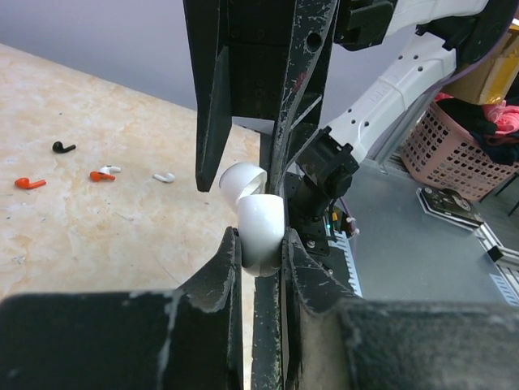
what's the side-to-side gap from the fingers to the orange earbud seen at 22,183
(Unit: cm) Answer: About 30.5 cm left.
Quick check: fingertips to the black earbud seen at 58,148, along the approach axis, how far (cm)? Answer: I'd say 26.5 cm.
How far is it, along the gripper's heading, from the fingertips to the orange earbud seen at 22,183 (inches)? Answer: About 7.1 in along the axis.
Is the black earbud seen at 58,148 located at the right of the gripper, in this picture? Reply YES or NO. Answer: NO
